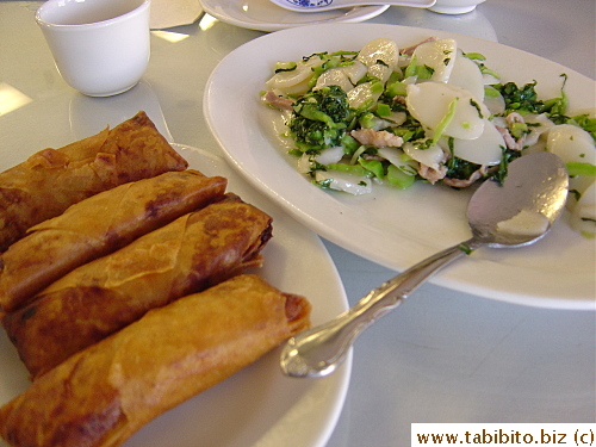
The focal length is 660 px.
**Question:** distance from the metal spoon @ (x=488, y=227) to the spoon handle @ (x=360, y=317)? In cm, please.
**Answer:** ~12.0 centimetres

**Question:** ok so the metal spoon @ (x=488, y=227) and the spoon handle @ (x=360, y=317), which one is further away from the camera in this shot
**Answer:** The metal spoon

